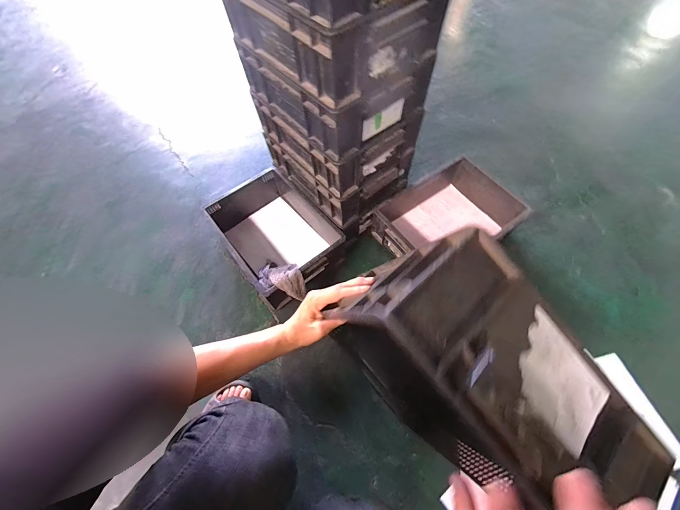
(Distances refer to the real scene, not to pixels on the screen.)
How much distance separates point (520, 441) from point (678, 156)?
4.865 feet

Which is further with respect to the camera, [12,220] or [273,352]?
[12,220]

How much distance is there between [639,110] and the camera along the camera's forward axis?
3.878 ft

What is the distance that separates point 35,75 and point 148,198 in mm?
1294

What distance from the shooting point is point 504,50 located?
1.40 metres

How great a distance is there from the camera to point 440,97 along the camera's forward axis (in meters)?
1.20

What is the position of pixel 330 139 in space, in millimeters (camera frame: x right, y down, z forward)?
(-17, -212, 532)

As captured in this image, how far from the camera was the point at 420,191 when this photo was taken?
81.7 cm

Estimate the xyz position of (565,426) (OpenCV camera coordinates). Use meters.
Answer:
(0.165, 0.126, 0.211)

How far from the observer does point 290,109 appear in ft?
1.94

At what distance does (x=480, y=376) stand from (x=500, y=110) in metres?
1.31

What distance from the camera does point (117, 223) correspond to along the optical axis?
95.8cm

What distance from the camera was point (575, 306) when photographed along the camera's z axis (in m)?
0.75

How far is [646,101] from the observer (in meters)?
1.21

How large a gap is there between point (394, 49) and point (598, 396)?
50.3cm

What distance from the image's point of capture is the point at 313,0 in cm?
36.0

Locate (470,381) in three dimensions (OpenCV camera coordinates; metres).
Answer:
(0.083, 0.080, 0.183)

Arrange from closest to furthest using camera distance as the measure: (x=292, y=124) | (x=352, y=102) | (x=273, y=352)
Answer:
(x=273, y=352)
(x=352, y=102)
(x=292, y=124)

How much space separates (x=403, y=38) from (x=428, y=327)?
0.46 meters

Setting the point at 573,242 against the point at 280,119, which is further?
the point at 573,242

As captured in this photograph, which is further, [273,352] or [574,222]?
[574,222]

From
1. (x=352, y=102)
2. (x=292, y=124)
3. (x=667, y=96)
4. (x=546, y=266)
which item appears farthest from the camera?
(x=667, y=96)

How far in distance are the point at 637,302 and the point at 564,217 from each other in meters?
0.28
